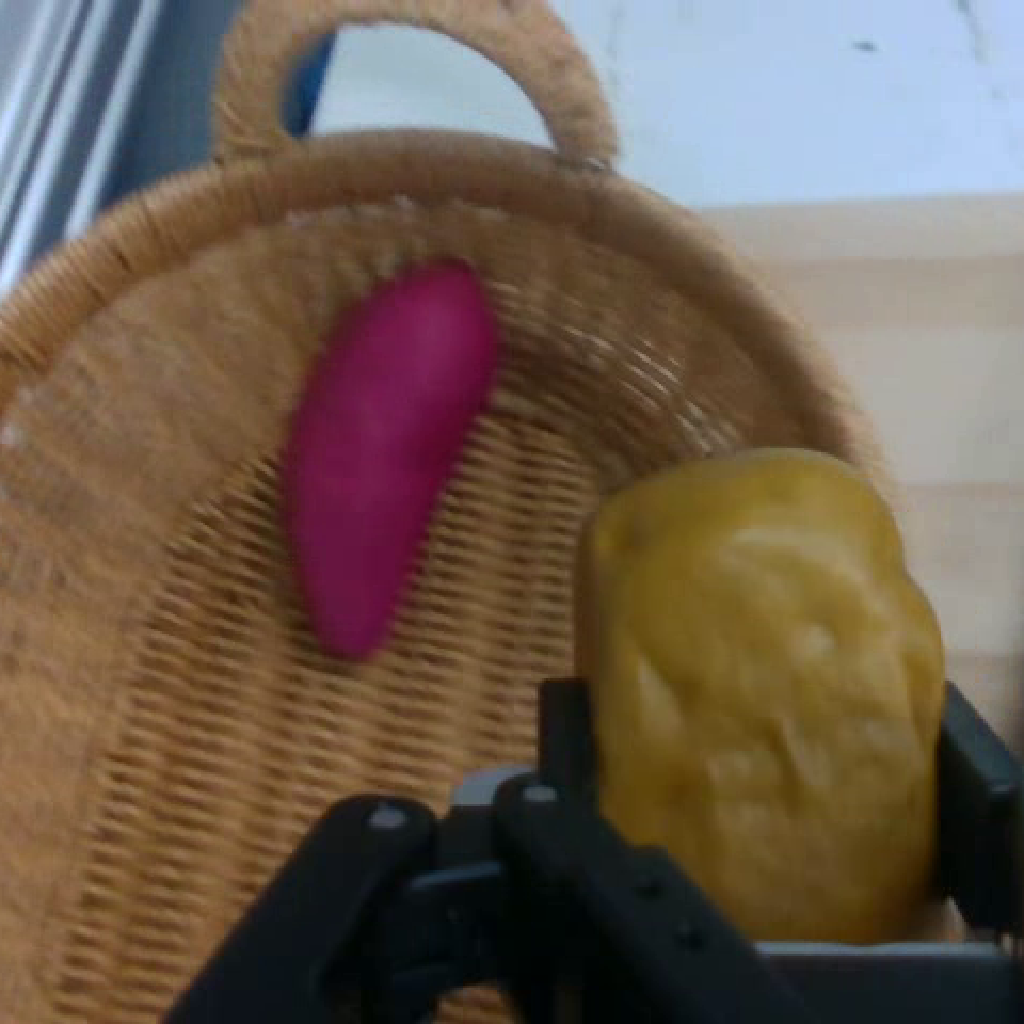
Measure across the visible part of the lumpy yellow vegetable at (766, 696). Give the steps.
Physical size: about 4.2 cm
Opposite edges: (594, 696), (941, 696)
Size in the image = 941 - 594 = 347 px
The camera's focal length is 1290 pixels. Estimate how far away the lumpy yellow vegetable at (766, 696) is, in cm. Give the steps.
Depth = focal length * physical size / size in the image = 1290 * 4.2 / 347 = 15.6 cm
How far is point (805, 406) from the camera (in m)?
0.309
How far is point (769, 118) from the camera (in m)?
0.428
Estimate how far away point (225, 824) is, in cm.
36.7
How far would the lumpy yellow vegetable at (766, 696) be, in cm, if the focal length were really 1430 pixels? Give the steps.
Depth = focal length * physical size / size in the image = 1430 * 4.2 / 347 = 17.3 cm
